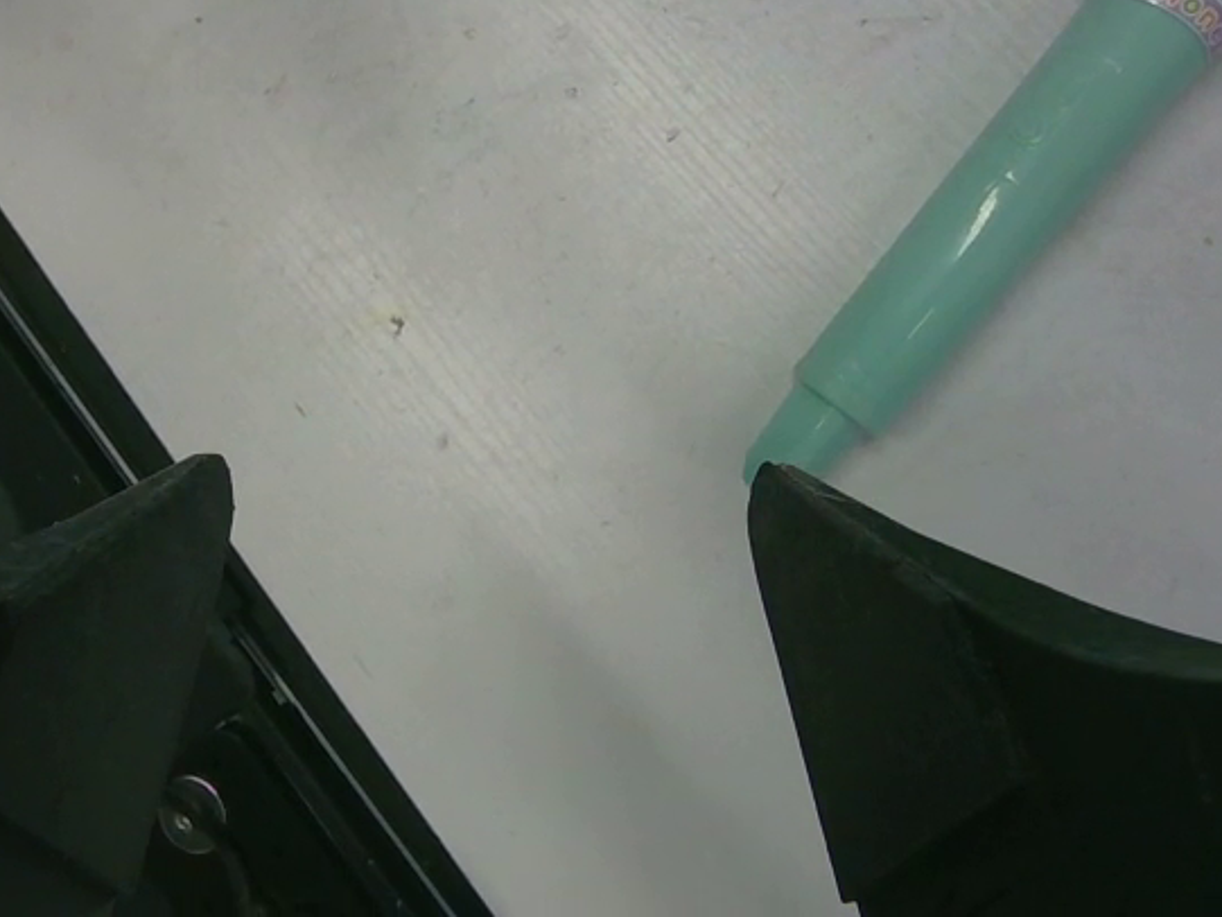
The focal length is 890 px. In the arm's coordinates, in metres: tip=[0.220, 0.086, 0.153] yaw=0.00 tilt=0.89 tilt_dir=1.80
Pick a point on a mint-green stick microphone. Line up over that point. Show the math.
Mint-green stick microphone: at (1155, 23)
Spot straight below the gripper: (616, 423)
Error right in the picture: about 0.143 m
Error up in the picture: about 0.109 m
Picture right, in the arm's axes = (cos(yaw), sin(yaw)) = (cos(0.00), sin(0.00)) = (1.000, 0.000)
Picture up, in the arm's axes = (-sin(yaw), cos(yaw)) = (0.000, 1.000)
Move = error right * picture right + error up * picture up = 0.143 * (1.000, 0.000) + 0.109 * (0.000, 1.000) = (0.143, 0.109) m
Target = tip + move = (0.220, 0.086) + (0.143, 0.109) = (0.363, 0.195) m
Length of the move = sqrt(0.143^2 + 0.109^2) = 0.180 m
Lined up before the move (within 0.02 m)? 0.180 >= 0.02, so no
